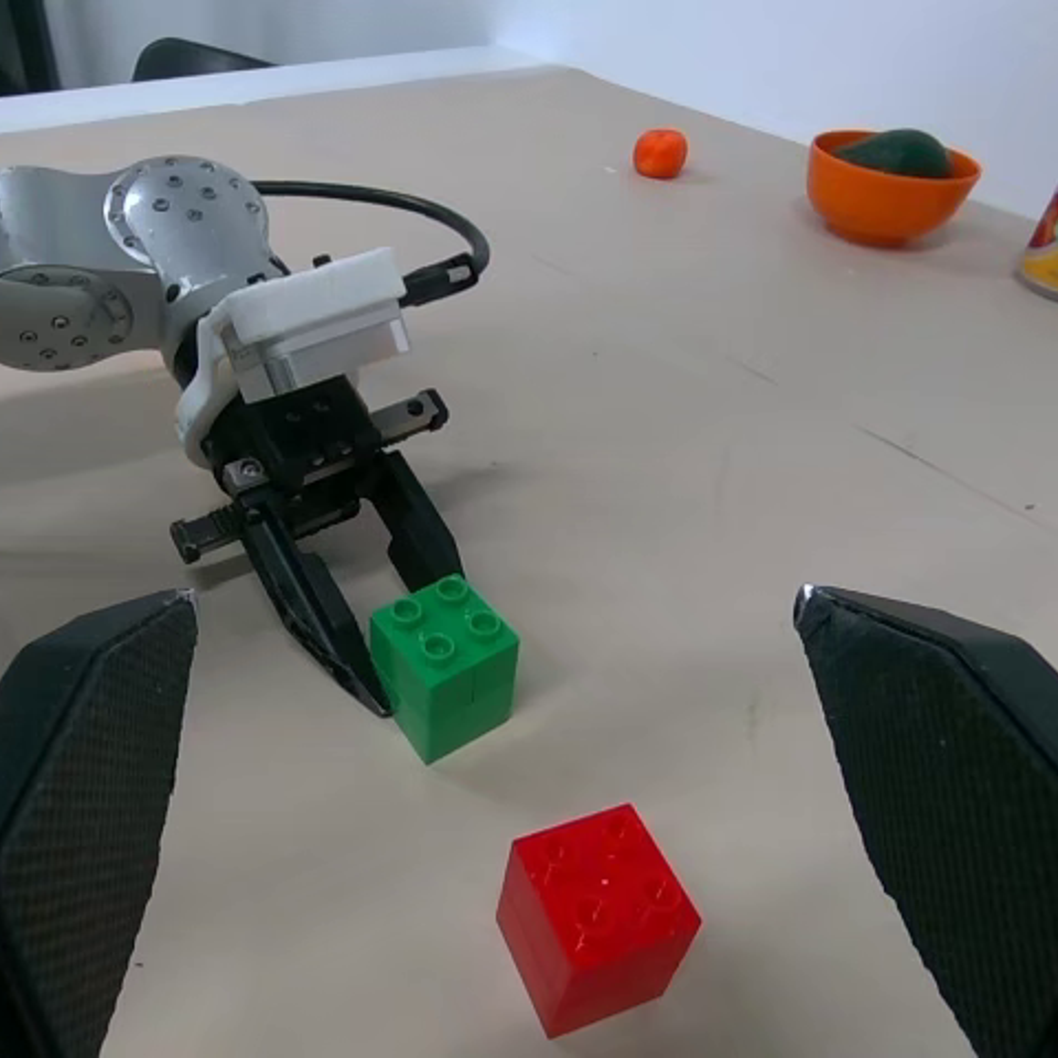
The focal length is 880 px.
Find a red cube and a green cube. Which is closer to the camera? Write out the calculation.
Red cube: pixel (598, 920), depth: about 17.8 cm
Green cube: pixel (441, 649), depth: about 23.4 cm
Depths: 17.8 < 23.4
Closer: red cube
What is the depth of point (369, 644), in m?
0.252
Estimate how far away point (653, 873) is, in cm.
18.5
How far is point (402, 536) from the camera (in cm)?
29.2
